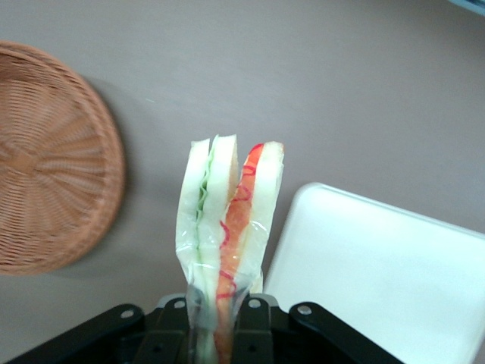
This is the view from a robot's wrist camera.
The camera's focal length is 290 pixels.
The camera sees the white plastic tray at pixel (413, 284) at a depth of 0.471 metres.
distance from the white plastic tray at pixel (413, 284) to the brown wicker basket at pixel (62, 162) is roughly 0.561 metres
